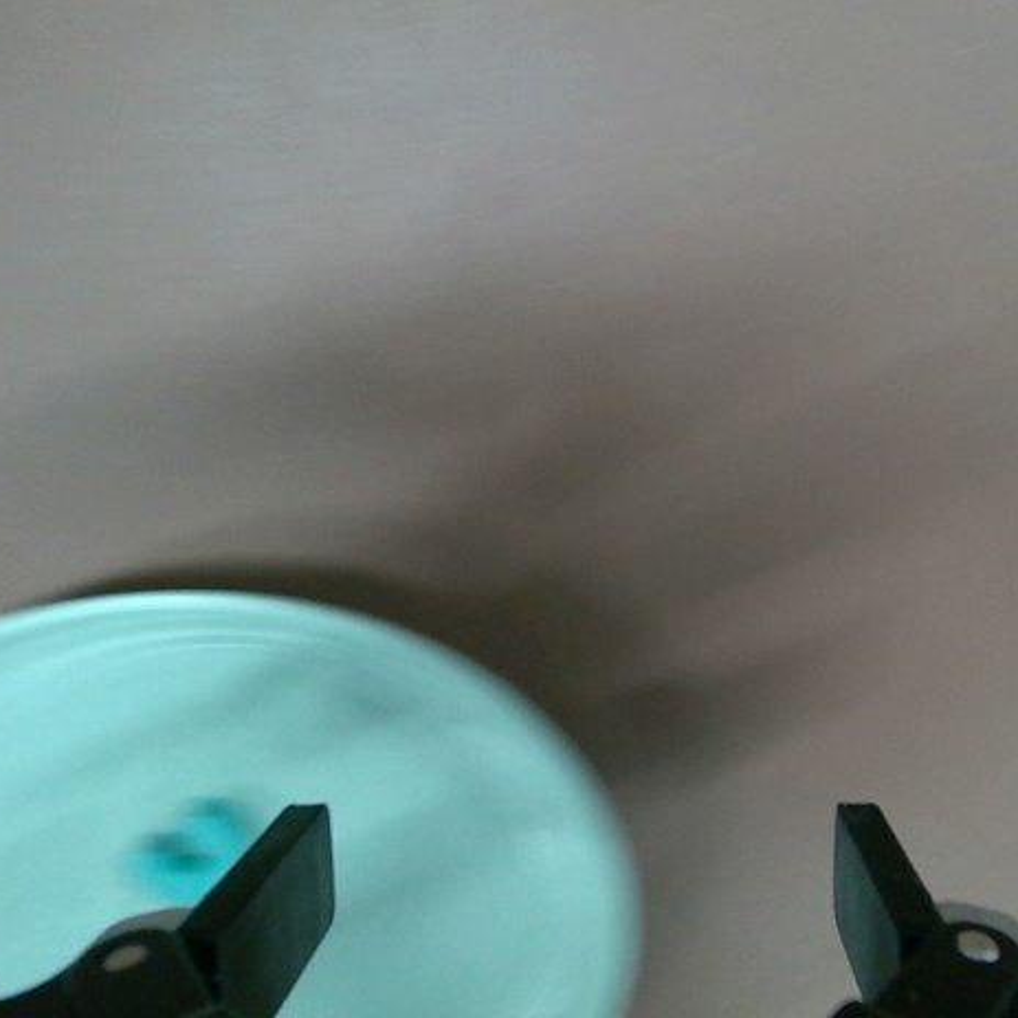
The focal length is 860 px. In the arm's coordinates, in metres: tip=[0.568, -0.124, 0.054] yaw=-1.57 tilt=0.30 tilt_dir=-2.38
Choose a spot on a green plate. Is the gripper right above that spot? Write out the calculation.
Green plate: pixel (122, 737)
Going straight down, the gripper lands at: (549, 670)
Offset right in the image ≈ -0.099 m
Offset up in the image ≈ 0.002 m
Image right, in the arm's axes = (cos(yaw), sin(yaw)) = (cos(-1.57), sin(-1.57)) = (0.001, -1.000)
Image up, in the arm's axes = (-sin(yaw), cos(yaw)) = (1.000, 0.001)
Move = offset right × image right + offset up × image up = -0.099 × (0.001, -1.000) + 0.002 × (1.000, 0.001) = (0.002, 0.099) m
New position = tip + move = (0.568, -0.124) + (0.002, 0.099) = (0.570, -0.025) m
Length of the move = √(0.002² + 0.099²) = 0.099 m
Lined up (within 0.02 m)? 0.099 ≥ 0.02, so no
